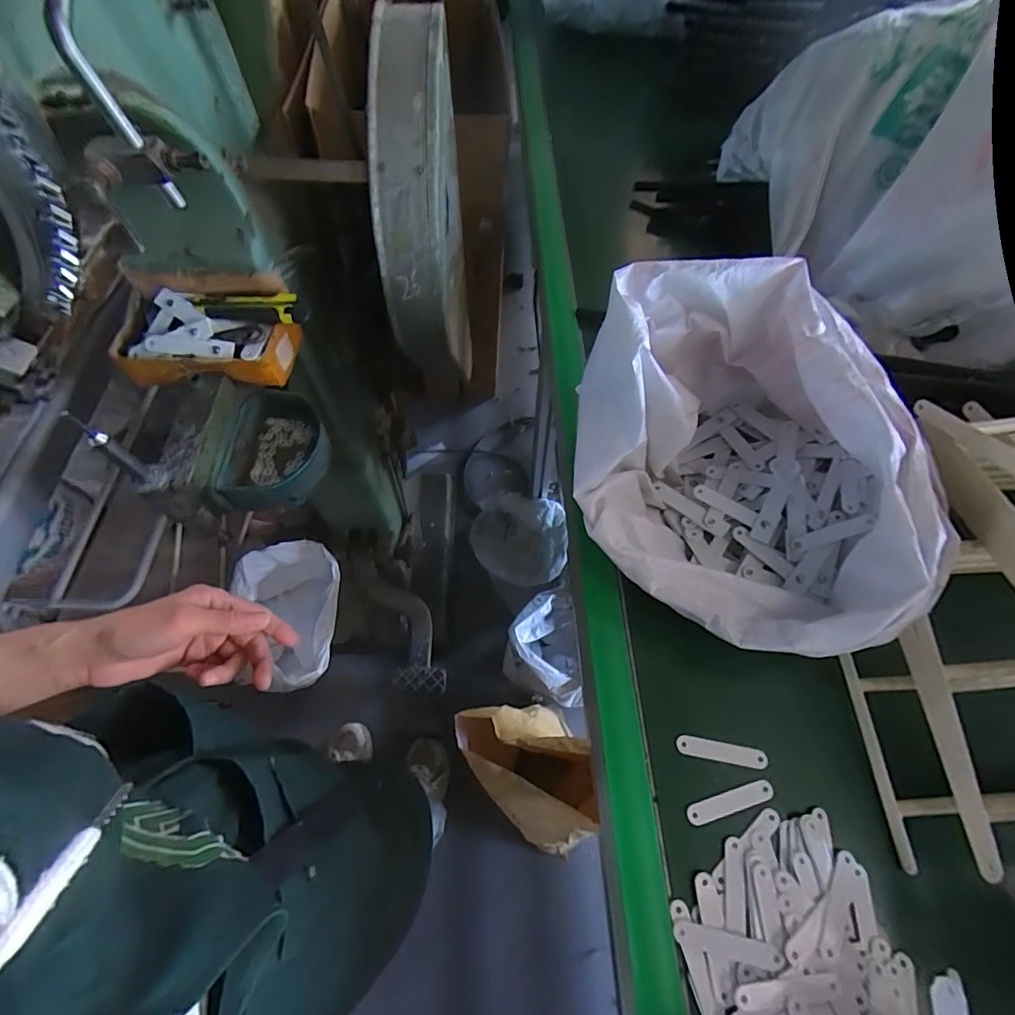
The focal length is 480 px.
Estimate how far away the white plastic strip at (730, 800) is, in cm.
46.4
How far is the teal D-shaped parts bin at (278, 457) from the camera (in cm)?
61.7
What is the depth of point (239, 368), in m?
0.533
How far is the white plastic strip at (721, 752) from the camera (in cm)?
48.3
